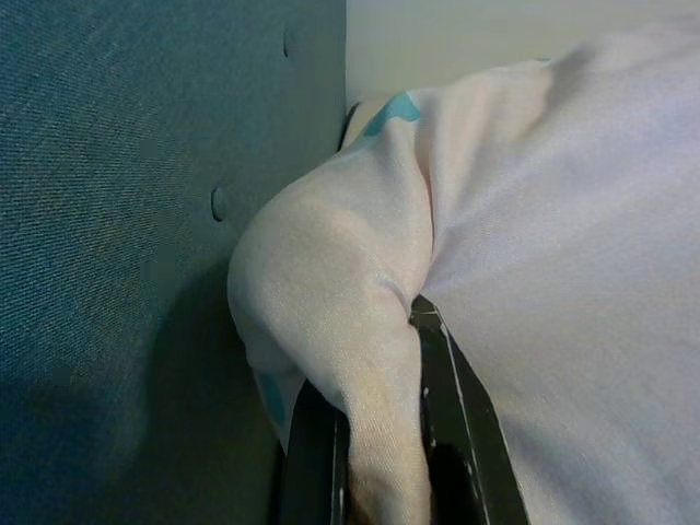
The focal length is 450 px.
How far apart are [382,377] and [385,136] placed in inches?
2.95

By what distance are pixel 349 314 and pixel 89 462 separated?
0.172 meters

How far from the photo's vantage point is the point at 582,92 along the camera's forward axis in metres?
0.128

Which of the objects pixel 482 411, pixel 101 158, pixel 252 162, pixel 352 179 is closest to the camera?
pixel 482 411

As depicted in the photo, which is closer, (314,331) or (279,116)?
(314,331)

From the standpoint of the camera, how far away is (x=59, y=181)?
6.22 inches

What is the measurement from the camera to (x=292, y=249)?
8.7 cm

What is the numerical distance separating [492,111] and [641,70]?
1.86 inches

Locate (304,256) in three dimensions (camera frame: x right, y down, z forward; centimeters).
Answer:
(-0.9, -0.1, 8.5)

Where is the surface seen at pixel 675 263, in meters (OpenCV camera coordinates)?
(0.084, 0.000, 0.115)

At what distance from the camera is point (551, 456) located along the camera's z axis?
0.280 feet

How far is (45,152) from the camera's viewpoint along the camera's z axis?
0.497 ft

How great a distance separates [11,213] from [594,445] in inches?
6.74

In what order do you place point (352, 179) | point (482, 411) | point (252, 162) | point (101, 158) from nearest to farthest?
point (482, 411), point (352, 179), point (101, 158), point (252, 162)

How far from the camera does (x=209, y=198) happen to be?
0.925 ft

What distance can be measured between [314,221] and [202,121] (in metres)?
0.206

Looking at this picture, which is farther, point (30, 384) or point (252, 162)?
point (252, 162)

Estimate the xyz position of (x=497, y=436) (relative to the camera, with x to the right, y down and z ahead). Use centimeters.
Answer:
(2.3, 2.8, 7.0)

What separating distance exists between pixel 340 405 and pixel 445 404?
1.7cm

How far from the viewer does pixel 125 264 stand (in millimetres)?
200

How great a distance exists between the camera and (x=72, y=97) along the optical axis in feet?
0.537

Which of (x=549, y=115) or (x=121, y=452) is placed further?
(x=121, y=452)

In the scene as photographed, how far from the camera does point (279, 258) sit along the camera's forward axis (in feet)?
0.284
